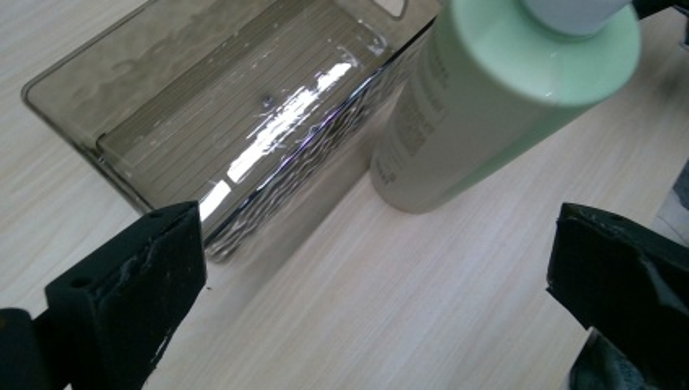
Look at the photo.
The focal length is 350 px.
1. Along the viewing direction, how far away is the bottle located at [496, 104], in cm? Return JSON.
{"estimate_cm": 14.1}
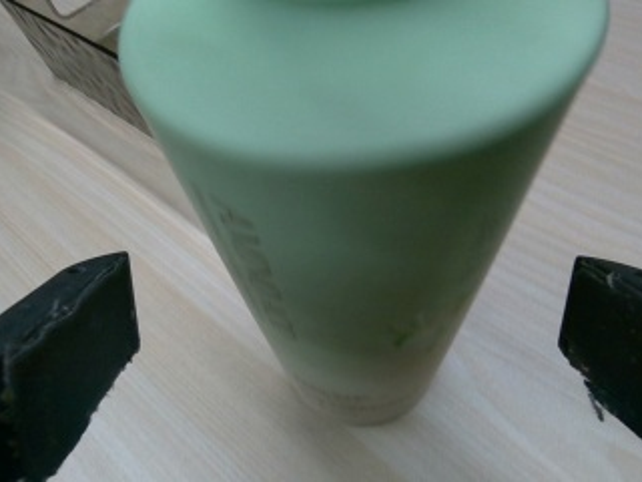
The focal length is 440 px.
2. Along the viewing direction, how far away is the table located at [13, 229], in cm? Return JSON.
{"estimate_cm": 28.8}
